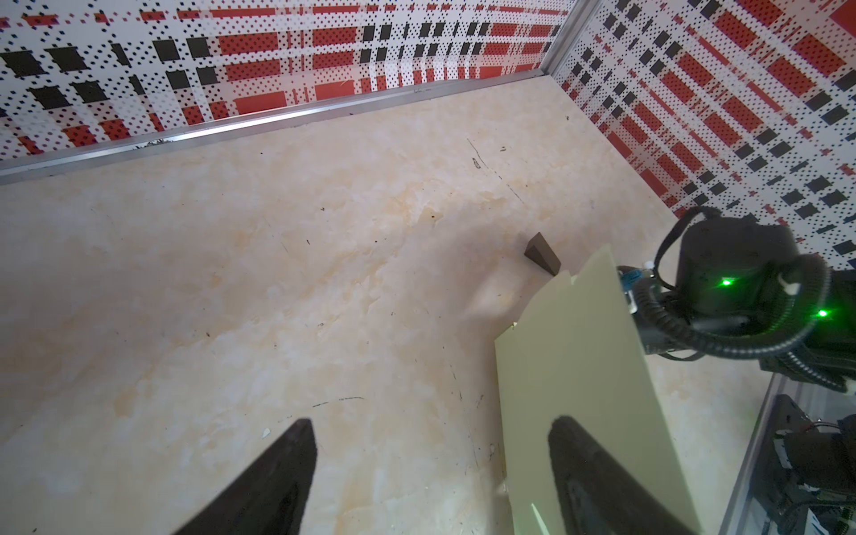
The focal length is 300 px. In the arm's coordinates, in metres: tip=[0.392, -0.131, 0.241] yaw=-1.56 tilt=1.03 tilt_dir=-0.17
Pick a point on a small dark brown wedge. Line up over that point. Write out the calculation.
Small dark brown wedge: at (541, 257)
Spot straight below the gripper: (362, 451)
Error right in the picture: about 0.229 m
Error up in the picture: about 0.229 m
Picture right, in the arm's axes = (cos(yaw), sin(yaw)) = (cos(-1.56), sin(-1.56)) = (0.011, -1.000)
Picture up, in the arm's axes = (-sin(yaw), cos(yaw)) = (1.000, 0.011)
Move = error right * picture right + error up * picture up = 0.229 * (0.011, -1.000) + 0.229 * (1.000, 0.011) = (0.232, -0.226) m
Goal = tip + move = (0.392, -0.131) + (0.232, -0.226) = (0.624, -0.357) m
Distance to move = sqrt(0.232^2 + (-0.226)^2) = 0.324 m
Lined up to begin with (within 0.02 m)? 0.324 >= 0.02, so no
